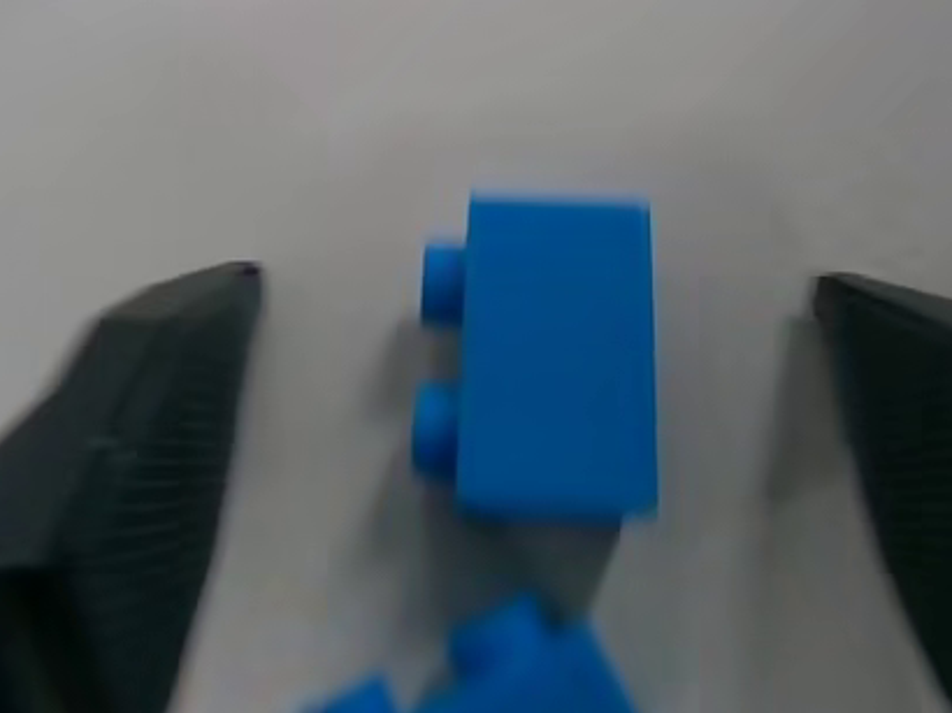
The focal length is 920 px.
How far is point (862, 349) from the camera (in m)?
0.089
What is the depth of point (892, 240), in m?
0.104
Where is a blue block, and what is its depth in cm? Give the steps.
Position in the image: (539, 435)
Edges: (535, 200), (535, 519)
Span in the image = 519 − 200 = 319 px
Actual span ≈ 3.0 cm
Distance from the camera = focal length × actual span / span in the image = 920 × 3.0 / 319 = 8.7 cm
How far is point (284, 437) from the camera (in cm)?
10.0
